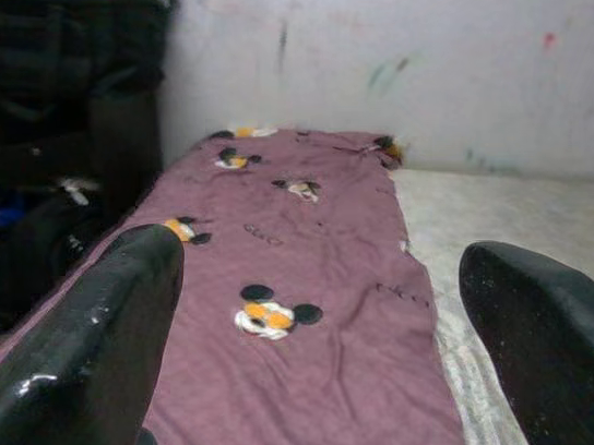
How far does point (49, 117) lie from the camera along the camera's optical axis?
3.305 feet

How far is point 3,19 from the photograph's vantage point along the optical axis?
0.929 m

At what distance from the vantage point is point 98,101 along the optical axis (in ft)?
3.288

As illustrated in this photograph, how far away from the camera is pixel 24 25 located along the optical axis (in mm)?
927

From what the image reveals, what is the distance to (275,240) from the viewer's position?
2.853 ft

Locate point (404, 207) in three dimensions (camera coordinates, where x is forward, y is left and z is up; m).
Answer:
(1.080, -0.259, 0.035)

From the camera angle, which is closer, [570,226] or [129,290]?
[129,290]

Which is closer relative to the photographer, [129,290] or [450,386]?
[129,290]

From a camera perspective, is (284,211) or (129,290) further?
(284,211)

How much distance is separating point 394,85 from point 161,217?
2.484ft

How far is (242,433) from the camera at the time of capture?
0.484 metres

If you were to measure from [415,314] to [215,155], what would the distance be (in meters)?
0.744

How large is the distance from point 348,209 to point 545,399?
3.061ft

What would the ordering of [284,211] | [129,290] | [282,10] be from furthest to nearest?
[282,10] > [284,211] > [129,290]

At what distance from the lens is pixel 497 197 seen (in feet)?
3.810

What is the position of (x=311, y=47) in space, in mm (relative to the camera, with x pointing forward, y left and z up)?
(1249, -41, 491)

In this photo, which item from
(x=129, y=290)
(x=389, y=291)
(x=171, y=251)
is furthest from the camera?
(x=389, y=291)

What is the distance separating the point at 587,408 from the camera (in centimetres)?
6.2

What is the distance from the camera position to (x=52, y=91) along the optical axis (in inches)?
38.06

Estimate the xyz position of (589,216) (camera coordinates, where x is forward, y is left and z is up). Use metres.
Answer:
(1.074, -0.705, 0.014)

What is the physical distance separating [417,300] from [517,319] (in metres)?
0.668

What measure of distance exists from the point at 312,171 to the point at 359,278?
0.471 metres

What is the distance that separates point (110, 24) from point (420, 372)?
35.80 inches
